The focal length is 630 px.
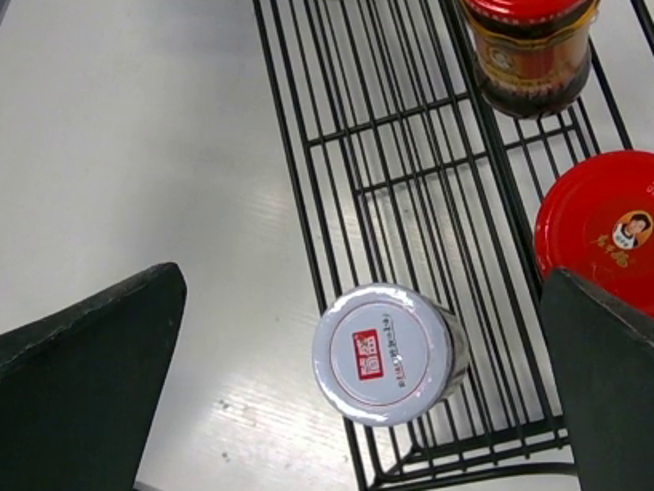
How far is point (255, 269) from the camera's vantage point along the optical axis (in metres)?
0.56

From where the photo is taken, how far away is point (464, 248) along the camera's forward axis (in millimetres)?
499

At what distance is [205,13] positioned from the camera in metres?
0.62

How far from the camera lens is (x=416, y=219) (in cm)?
51.5

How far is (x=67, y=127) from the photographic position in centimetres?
64.6

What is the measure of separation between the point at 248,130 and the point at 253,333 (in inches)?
7.24

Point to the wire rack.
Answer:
(387, 139)

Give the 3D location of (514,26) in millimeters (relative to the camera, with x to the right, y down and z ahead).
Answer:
(77, -91, 249)

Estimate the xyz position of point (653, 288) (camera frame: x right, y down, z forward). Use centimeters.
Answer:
(11.2, 1.5, 20.8)

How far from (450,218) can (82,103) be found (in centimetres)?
39.2

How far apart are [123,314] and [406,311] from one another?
16.9 cm

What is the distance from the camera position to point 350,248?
1.748ft

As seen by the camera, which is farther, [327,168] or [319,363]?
[327,168]

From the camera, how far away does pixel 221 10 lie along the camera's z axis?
0.61m

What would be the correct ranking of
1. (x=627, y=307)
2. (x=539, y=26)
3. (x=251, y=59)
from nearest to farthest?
(x=627, y=307), (x=539, y=26), (x=251, y=59)

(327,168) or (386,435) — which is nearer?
(386,435)

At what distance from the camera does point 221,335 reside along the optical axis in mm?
559

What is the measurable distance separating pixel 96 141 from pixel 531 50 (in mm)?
480
